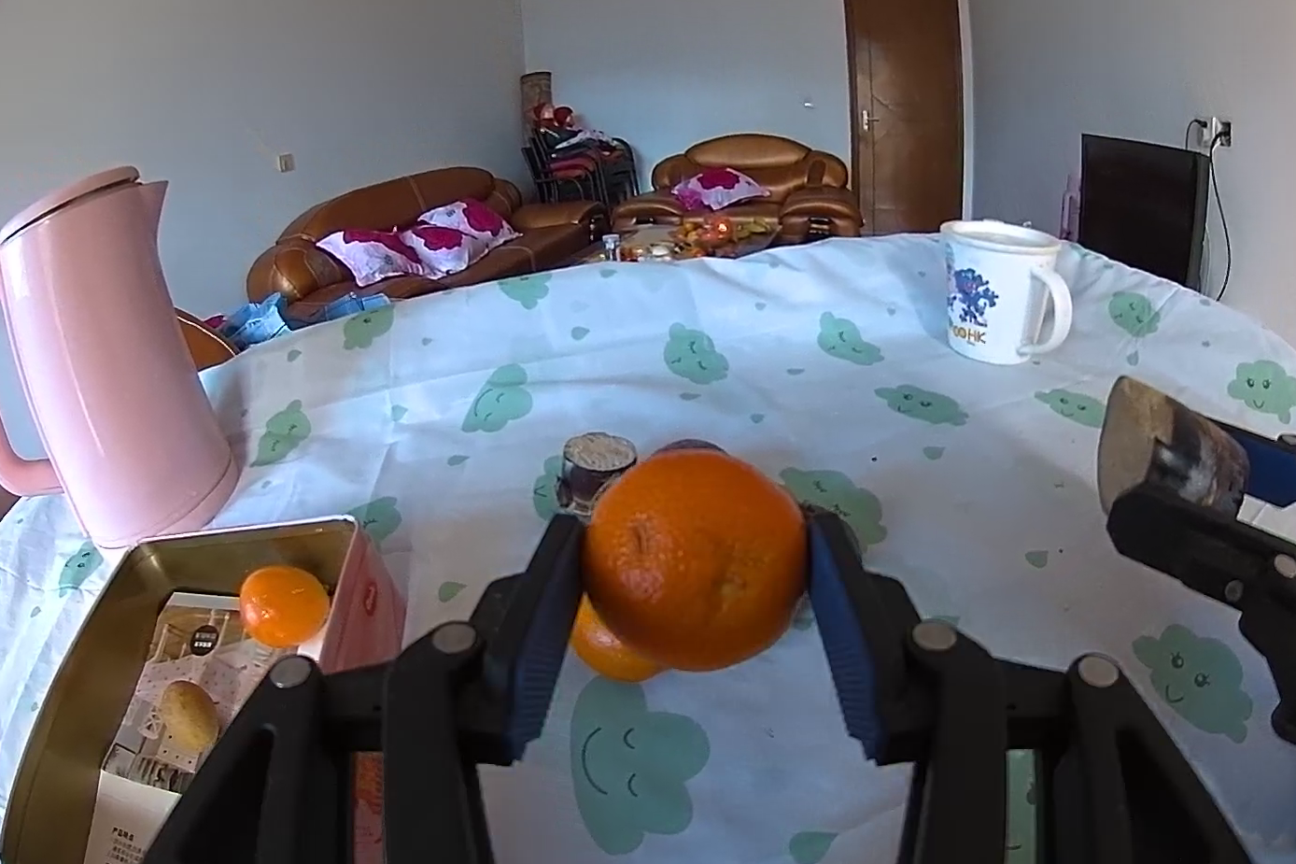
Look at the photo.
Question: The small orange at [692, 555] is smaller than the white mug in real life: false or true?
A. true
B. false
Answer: A. true

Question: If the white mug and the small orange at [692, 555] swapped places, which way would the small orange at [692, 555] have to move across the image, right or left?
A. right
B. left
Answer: A. right

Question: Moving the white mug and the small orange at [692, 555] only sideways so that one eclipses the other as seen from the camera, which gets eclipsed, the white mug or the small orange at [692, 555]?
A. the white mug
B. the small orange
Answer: A. the white mug

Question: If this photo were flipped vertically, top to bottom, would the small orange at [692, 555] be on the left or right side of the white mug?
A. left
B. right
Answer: A. left

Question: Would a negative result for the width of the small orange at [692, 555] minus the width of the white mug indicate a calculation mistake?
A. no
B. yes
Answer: A. no

